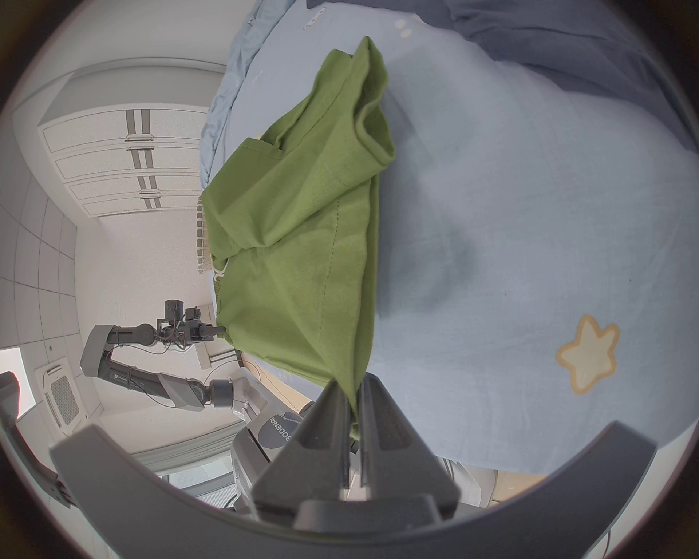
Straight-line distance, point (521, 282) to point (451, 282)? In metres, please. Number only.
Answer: 0.035
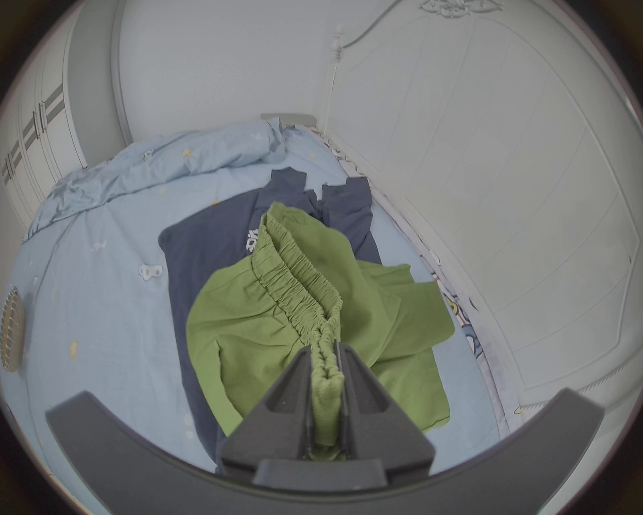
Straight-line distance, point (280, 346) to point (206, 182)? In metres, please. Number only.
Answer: 0.470
